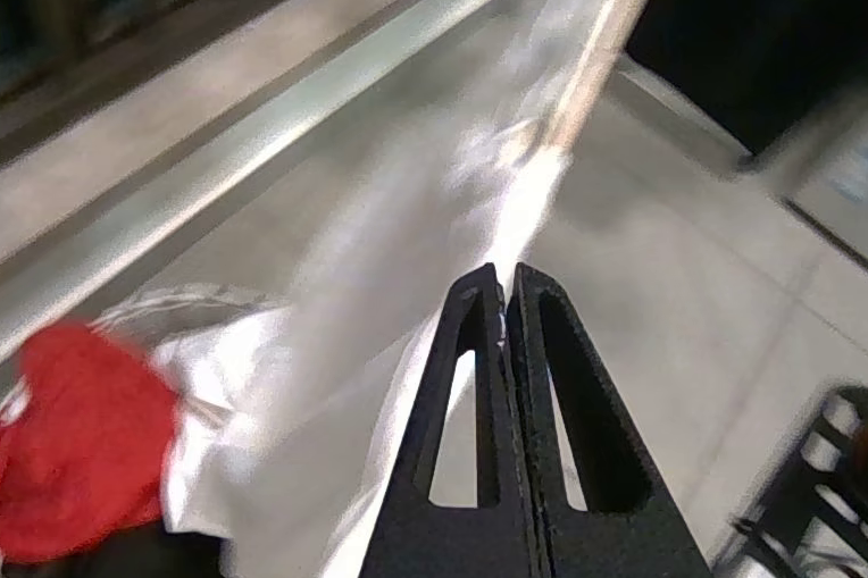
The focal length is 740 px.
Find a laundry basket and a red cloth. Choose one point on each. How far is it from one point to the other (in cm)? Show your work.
Laundry basket: pixel (161, 313), depth ≈ 72.3 cm
Red cloth: pixel (60, 487), depth ≈ 61.3 cm
Offset across the image ≈ 15.2 cm
Depth offset = 72.3 - 61.3 = 11.0 cm
Distance = sqrt(offset across the image^2 + depth offset^2) = sqrt(15.2^2 + 11.0^2) = 18.8 cm
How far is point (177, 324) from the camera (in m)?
0.734
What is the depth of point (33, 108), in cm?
79.0
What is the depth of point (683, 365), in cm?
125.0
